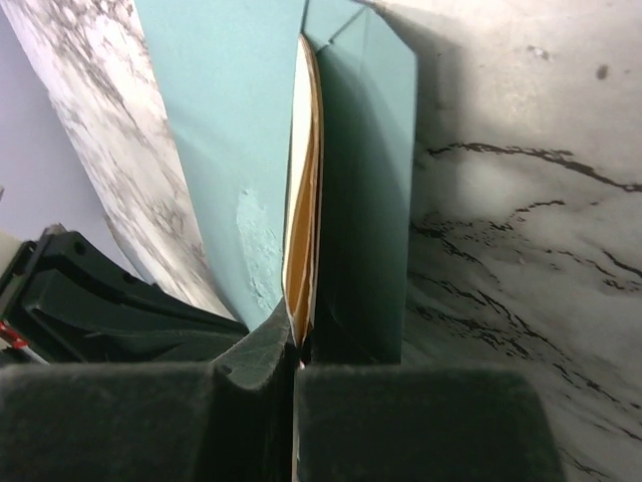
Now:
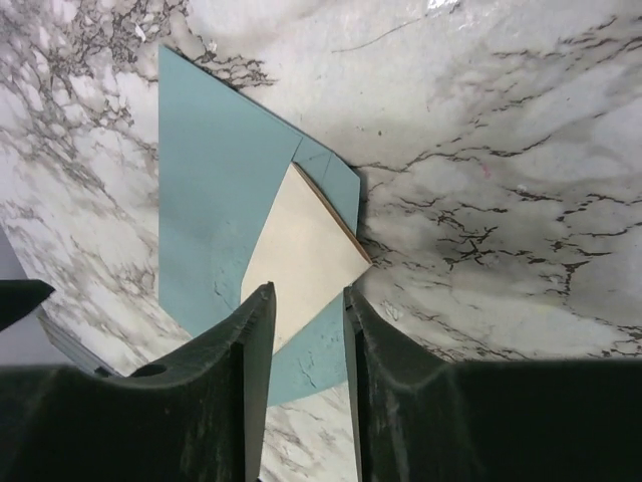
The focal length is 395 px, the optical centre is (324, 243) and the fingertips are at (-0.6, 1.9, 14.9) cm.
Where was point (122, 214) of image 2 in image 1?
[144, 139]
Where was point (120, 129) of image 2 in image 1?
[121, 18]
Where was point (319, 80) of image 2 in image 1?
out of view
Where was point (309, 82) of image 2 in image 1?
out of view
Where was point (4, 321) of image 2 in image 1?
out of view
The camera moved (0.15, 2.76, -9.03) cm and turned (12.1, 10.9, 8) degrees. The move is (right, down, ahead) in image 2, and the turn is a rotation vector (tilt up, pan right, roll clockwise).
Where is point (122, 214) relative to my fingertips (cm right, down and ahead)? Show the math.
In image 1: (144, 139)
Lens distortion: small
Without the rotation = (144, 139) rotated by (-12.1, -10.9, -8) degrees = (42, 251)
Parallax in x = 42 - 122 = -80 px
Pixels from centre = 42 - 324 = -282 px
Depth = (focal length * move right - pixels from centre * move ahead) / parallax = (395 * 0.15 - (-282) * (-9.03)) / (-80) = (59.25 - 2546.46) / (-80) = -2487.21 / (-80) = 31.1 cm
Right of the camera = (x - centre x) * depth / focal length = (122 - 324) * 31.1 / 395 = -15.9 cm
Down from the camera = (y - centre y) * depth / focal length = (214 - 243) * 31.1 / 395 = -2.3 cm
From the fingertips = (right, down, depth) - fingertips = (-15.9, -2.3, 31.1) - (-0.6, 1.9, 14.9) = (-15.3, -4.2, 16.2) cm
If I closed now, would that point be between the fingertips? no
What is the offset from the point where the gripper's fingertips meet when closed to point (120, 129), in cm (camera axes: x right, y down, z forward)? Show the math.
In image 1: (121, 18)
Lens distortion: small
Without the rotation = (121, 18) rotated by (-12.1, -10.9, -8) degrees = (13, 133)
Parallax in x = 13 - 120 = -107 px
Pixels from centre = 13 - 324 = -311 px
Depth = (focal length * move right - pixels from centre * move ahead) / parallax = (395 * 0.15 - (-311) * (-9.03)) / (-107) = (59.25 - 2808.33) / (-107) = -2749.08 / (-107) = 25.7 cm
Right of the camera ~ -13.4 cm
Down from the camera ~ -7.6 cm
From the fingertips = (right, down, depth) - fingertips = (-13.4, -7.6, 25.7) - (-0.6, 1.9, 14.9) = (-12.8, -9.5, 10.8) cm
If I closed now, would that point be between the fingertips? no
